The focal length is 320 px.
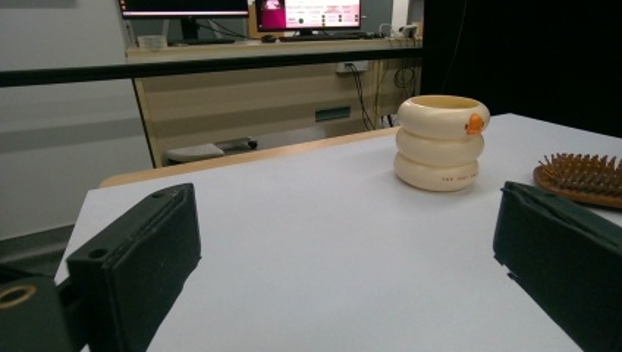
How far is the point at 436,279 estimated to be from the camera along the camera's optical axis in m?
0.248

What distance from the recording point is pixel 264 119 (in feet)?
5.167

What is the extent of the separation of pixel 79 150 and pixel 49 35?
0.416 m

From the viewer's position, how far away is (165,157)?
144.2cm

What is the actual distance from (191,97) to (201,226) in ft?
3.957

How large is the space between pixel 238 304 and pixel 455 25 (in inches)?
62.08

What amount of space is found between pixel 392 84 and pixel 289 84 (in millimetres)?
616

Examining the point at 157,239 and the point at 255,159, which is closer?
the point at 157,239

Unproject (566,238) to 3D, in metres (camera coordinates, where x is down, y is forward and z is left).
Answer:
(0.013, 0.067, -0.054)

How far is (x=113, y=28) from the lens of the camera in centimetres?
116.0

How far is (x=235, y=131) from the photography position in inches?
60.53

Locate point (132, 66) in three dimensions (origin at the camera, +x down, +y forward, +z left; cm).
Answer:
(-33.7, 97.8, 55.1)

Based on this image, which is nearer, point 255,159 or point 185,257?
point 185,257

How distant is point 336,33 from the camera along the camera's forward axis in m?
1.857

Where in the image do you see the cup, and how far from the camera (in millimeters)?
(440, 144), 352 millimeters

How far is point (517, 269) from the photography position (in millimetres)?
80

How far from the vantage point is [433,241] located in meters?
0.292
